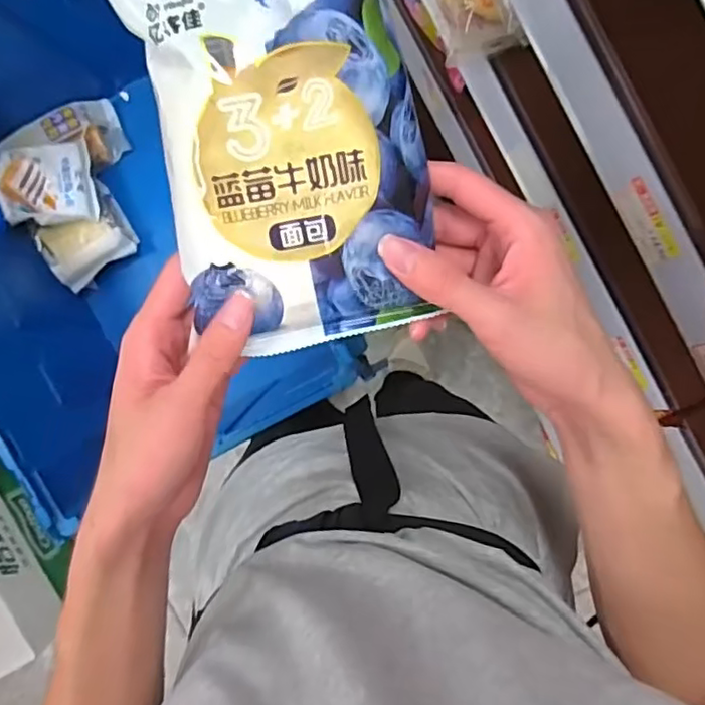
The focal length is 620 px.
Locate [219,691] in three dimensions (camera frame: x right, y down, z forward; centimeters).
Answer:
(-6.9, 17.7, 32.8)

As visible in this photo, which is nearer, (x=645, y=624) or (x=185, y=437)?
(x=185, y=437)

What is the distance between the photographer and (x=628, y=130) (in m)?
0.439

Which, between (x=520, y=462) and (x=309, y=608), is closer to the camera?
(x=309, y=608)

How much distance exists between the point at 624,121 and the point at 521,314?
0.235m

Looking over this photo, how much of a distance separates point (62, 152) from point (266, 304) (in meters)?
0.742

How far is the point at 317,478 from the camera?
501 mm

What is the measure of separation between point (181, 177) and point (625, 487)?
0.901ft

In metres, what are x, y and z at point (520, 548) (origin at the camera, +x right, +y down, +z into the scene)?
(0.117, 0.136, 0.437)

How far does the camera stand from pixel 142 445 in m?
0.293

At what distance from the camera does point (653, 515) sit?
0.334 meters

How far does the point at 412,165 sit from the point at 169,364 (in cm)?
15.5

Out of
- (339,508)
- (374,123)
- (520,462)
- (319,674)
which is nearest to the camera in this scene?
(374,123)

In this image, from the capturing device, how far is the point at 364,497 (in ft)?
1.465

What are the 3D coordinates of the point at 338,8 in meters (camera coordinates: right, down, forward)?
(-0.006, -0.143, 0.257)

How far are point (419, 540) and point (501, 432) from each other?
0.203m

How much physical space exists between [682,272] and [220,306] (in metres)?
0.340

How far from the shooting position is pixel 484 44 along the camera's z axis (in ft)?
1.986

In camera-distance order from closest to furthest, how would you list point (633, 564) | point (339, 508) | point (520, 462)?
point (633, 564) → point (339, 508) → point (520, 462)

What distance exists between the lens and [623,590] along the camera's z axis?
0.355m

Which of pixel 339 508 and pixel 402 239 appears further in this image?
pixel 339 508

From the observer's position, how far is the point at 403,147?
0.286 m

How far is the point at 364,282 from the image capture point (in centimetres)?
29.9
